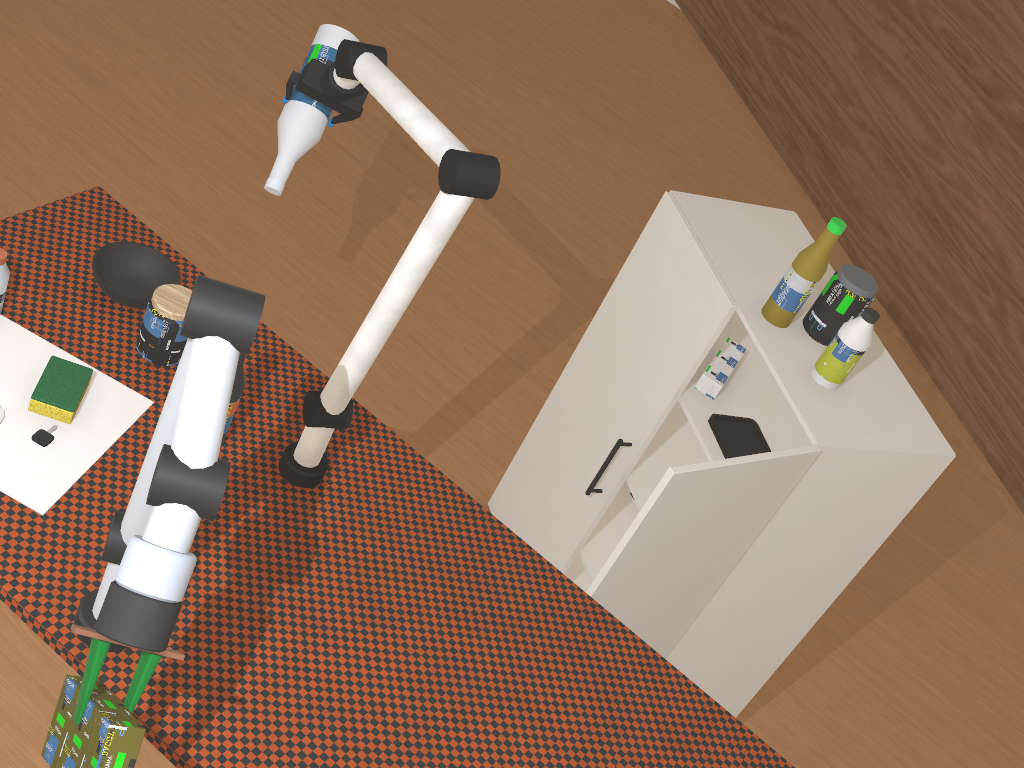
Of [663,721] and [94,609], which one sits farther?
[663,721]

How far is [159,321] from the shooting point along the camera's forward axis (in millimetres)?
2292

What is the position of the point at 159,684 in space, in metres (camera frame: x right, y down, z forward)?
(-0.471, 0.402, 1.914)

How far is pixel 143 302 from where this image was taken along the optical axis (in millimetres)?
2386

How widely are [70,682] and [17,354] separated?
84.9cm

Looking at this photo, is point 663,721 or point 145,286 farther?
point 145,286

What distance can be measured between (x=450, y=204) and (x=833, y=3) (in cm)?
391.5

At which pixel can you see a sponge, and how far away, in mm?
(60,389), 2181 mm

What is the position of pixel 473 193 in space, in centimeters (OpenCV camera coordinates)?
(-4.9, -24.4, 183.2)

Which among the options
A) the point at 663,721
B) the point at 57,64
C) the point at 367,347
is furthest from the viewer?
the point at 57,64

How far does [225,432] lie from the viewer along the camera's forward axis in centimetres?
224.1

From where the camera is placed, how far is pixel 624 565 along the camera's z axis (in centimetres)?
238.3

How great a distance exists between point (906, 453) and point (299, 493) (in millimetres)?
1070

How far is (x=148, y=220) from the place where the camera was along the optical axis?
3740mm

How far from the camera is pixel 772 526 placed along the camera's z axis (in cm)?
257.8

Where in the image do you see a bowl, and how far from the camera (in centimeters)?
[132, 272], 248.3 centimeters

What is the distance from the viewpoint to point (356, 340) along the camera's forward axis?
2080 millimetres

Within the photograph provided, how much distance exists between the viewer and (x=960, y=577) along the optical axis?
401.2cm

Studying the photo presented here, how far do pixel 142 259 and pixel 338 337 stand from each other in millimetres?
1230
